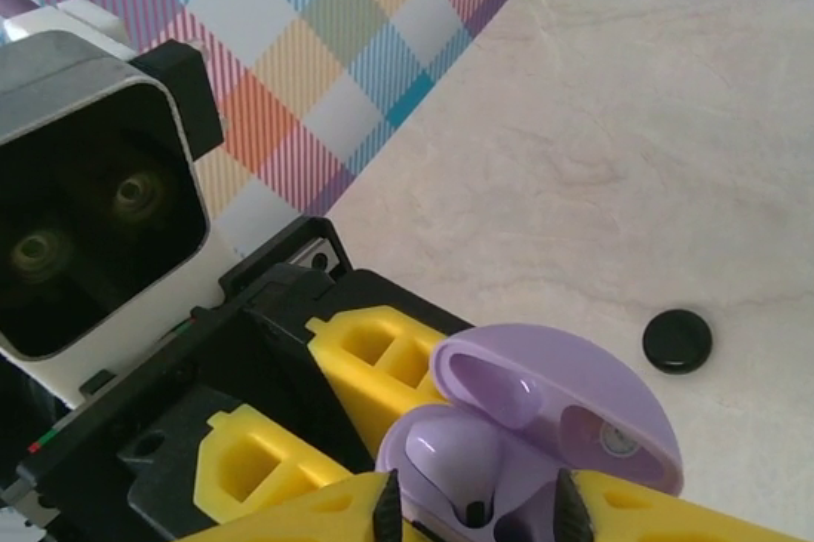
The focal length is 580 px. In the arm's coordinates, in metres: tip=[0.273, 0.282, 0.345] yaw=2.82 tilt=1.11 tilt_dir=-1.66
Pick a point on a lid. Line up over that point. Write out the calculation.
Lid: pixel (541, 382)
Going straight down, the gripper lands at: (483, 504)
Error right in the picture ≈ 0.013 m
Error up in the picture ≈ 0.017 m
Picture right, in the arm's axes = (cos(yaw), sin(yaw)) = (cos(2.82), sin(2.82)) = (-0.949, 0.316)
Picture up, in the arm's axes = (-sin(yaw), cos(yaw)) = (-0.316, -0.949)
Move = error right × picture right + error up × picture up = 0.013 × (-0.949, 0.316) + 0.017 × (-0.316, -0.949) = (-0.018, -0.012) m
Target = tip + move = (0.273, 0.282) + (-0.018, -0.012) = (0.255, 0.270) m
Length of the move = √((-0.018)² + (-0.012)²) = 0.022 m
Lined up already (within 0.02 m)? 0.022 ≥ 0.02, so no
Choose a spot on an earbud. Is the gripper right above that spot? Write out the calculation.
Earbud: pixel (455, 450)
Going straight down, the gripper lands at: (483, 504)
Error right in the picture ≈ -0.004 m
Error up in the picture ≈ 0.008 m
Picture right, in the arm's axes = (cos(yaw), sin(yaw)) = (cos(2.82), sin(2.82)) = (-0.949, 0.316)
Picture up, in the arm's axes = (-sin(yaw), cos(yaw)) = (-0.316, -0.949)
Move = error right × picture right + error up × picture up = -0.004 × (-0.949, 0.316) + 0.008 × (-0.316, -0.949) = (0.001, -0.009) m
Target = tip + move = (0.273, 0.282) + (0.001, -0.009) = (0.274, 0.273) m
Length of the move = √(0.001² + (-0.009)²) = 0.009 m
Lined up (within 0.02 m)? 0.009 < 0.02, so yes
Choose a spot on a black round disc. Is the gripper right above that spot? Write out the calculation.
Black round disc: pixel (676, 338)
Going straight down, the gripper lands at: (483, 504)
Error right in the picture ≈ 0.013 m
Error up in the picture ≈ 0.179 m
Picture right, in the arm's axes = (cos(yaw), sin(yaw)) = (cos(2.82), sin(2.82)) = (-0.949, 0.316)
Picture up, in the arm's axes = (-sin(yaw), cos(yaw)) = (-0.316, -0.949)
Move = error right × picture right + error up × picture up = 0.013 × (-0.949, 0.316) + 0.179 × (-0.316, -0.949) = (-0.069, -0.166) m
Target = tip + move = (0.273, 0.282) + (-0.069, -0.166) = (0.204, 0.116) m
Length of the move = √((-0.069)² + (-0.166)²) = 0.180 m
Lined up (within 0.02 m)? 0.180 ≥ 0.02, so no
